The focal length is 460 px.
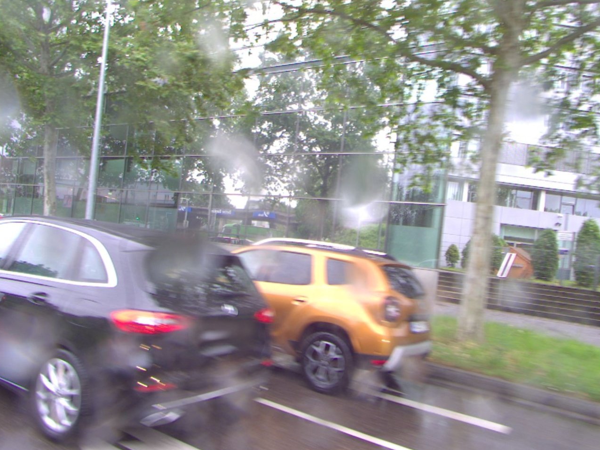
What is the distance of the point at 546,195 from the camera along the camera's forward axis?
4281cm

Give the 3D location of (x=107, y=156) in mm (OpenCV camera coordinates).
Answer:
(-14789, -5023, 37047)

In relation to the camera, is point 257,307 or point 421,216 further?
point 421,216

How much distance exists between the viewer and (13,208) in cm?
3678

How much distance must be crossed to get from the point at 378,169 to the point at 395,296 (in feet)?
81.1

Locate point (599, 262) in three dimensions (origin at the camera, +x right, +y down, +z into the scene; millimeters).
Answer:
(10736, 1291, 16061)

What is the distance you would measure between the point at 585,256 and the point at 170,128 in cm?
1663

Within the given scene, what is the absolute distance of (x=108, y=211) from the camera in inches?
1841

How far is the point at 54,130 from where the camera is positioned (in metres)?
16.8

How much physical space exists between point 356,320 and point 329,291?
1.59 feet

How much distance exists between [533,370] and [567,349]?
2.85m

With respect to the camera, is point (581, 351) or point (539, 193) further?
point (539, 193)

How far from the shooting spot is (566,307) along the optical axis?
1549 centimetres

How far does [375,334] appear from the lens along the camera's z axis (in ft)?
16.1

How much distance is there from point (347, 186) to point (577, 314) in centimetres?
1611

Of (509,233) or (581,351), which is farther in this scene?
(509,233)

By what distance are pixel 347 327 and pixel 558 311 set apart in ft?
44.0

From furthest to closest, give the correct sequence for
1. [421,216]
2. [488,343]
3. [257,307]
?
[421,216], [488,343], [257,307]

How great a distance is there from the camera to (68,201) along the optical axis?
3239 cm

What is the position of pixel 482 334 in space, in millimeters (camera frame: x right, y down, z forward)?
(3433, 1975, 8451)

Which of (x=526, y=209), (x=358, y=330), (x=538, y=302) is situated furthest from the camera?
(x=526, y=209)

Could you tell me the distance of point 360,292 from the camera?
5.13 meters

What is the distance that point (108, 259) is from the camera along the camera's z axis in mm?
3393
